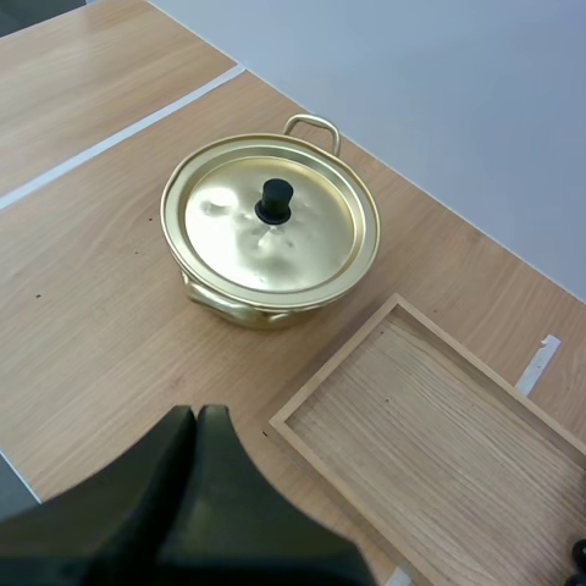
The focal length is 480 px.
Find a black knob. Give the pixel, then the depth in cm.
<276, 199>, 34.0 centimetres

